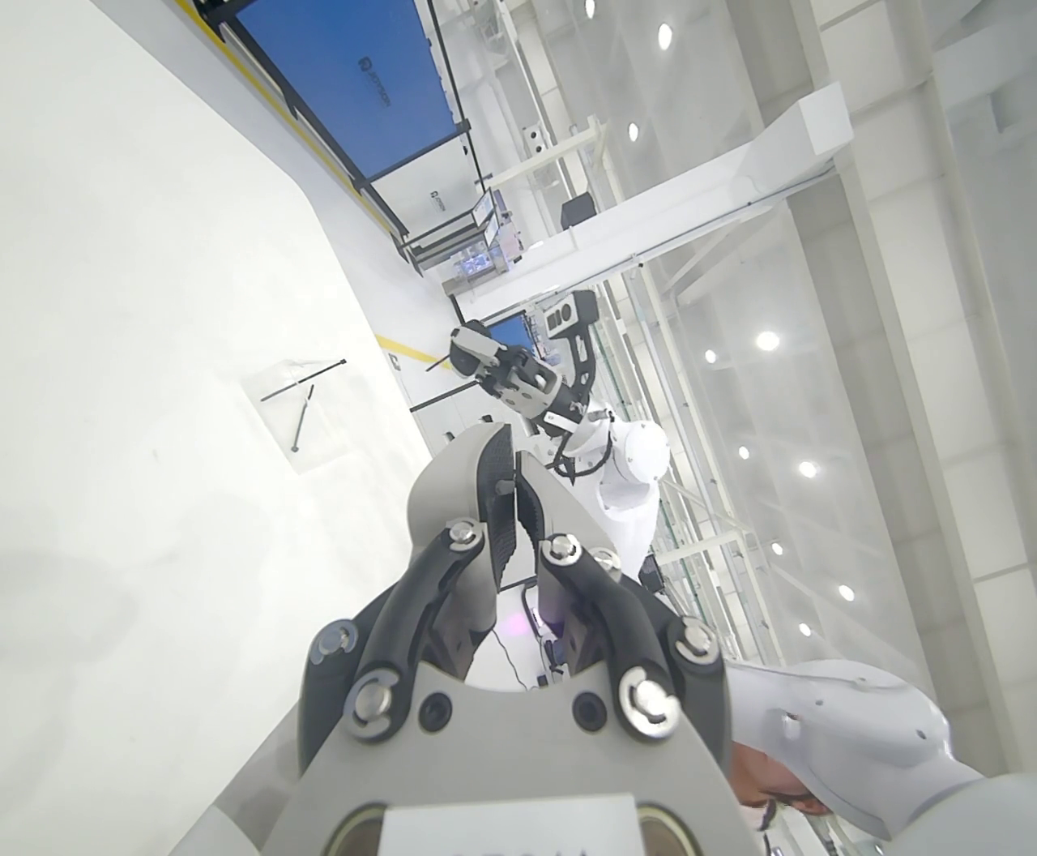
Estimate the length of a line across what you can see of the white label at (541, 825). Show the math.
True size: about 3.2 cm
Edge pixels: (383, 825), (637, 825)
Apparent size = 637 - 383 = 254 px
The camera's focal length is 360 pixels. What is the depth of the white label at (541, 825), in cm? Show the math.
Depth = focal length * true size / apparent size = 360 * 3.2 / 254 = 4.5 cm
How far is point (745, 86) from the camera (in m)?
2.772
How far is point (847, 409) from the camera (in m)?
3.035
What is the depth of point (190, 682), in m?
0.193
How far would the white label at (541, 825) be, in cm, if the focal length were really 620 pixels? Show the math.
Depth = focal length * true size / apparent size = 620 * 3.2 / 254 = 7.8 cm
